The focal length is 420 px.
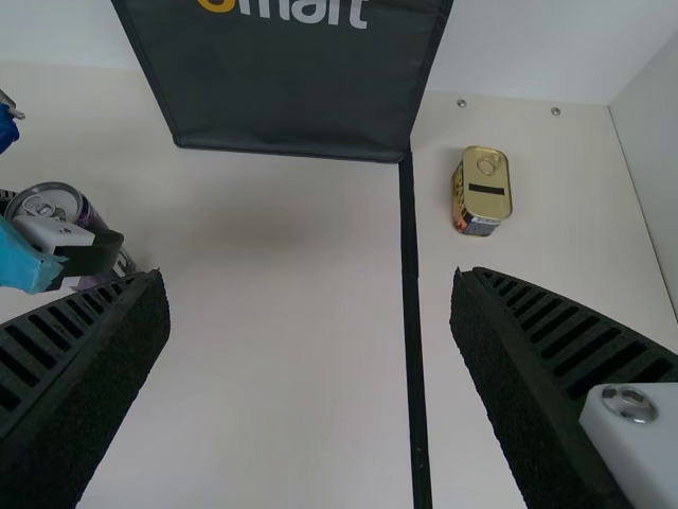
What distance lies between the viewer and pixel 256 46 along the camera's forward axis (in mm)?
397

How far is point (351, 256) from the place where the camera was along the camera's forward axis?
0.481 meters

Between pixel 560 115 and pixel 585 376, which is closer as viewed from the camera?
pixel 585 376

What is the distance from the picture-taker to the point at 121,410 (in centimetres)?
8.8

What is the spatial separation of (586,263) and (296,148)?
38.3 cm

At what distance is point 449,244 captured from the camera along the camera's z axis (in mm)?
496

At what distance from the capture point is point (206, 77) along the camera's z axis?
0.435 meters

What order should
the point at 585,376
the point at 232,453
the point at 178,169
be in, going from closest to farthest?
the point at 585,376 < the point at 232,453 < the point at 178,169

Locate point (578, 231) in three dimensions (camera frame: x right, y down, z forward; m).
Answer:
(0.300, -0.028, 0.518)

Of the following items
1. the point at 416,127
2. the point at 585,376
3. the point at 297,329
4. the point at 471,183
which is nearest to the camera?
the point at 585,376

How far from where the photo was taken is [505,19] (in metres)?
0.509

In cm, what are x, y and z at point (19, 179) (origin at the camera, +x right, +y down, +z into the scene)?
(-38.4, -8.9, 49.3)

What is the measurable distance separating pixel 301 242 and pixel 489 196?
0.729 feet

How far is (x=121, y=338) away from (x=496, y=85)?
2.081 ft

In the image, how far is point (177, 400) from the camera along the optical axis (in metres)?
0.400

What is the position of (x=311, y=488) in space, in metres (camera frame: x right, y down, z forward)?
(-0.025, 0.213, 0.376)

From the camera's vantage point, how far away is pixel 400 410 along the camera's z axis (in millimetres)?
411

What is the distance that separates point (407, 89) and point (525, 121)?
0.822ft

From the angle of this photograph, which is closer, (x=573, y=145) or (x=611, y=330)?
(x=611, y=330)

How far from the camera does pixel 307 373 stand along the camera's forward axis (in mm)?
420

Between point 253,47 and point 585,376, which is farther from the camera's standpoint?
point 253,47

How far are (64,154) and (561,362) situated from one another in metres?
0.599

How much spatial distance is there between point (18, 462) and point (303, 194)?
46.1 cm
